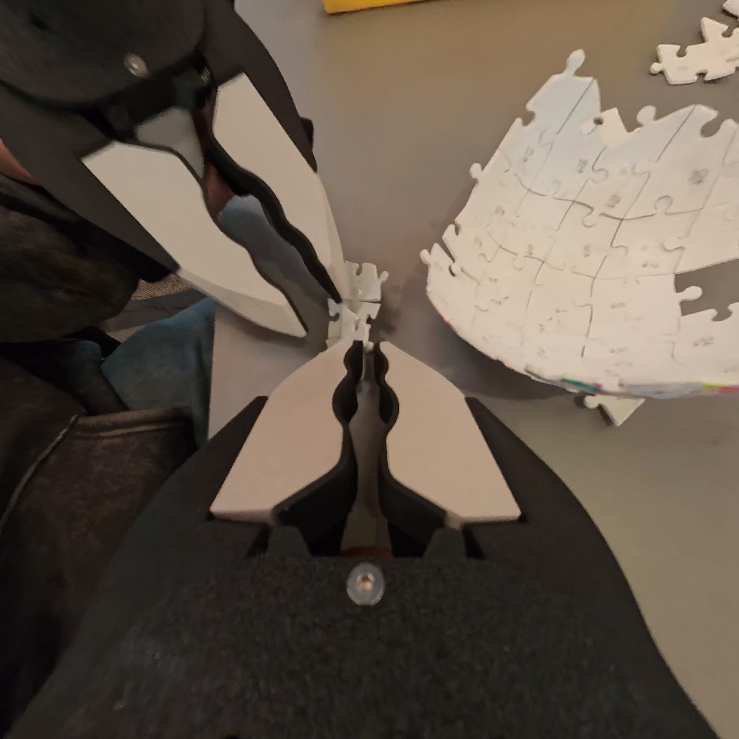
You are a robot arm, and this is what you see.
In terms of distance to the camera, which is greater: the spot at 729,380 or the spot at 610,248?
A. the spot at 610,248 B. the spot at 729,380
A
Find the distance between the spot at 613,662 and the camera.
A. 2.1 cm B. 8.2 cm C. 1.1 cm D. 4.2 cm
D
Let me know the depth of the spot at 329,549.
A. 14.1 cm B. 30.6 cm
A
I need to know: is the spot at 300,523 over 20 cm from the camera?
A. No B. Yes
A
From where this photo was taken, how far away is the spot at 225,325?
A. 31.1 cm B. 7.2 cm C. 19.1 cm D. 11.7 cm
C
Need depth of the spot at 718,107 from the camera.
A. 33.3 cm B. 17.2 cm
B
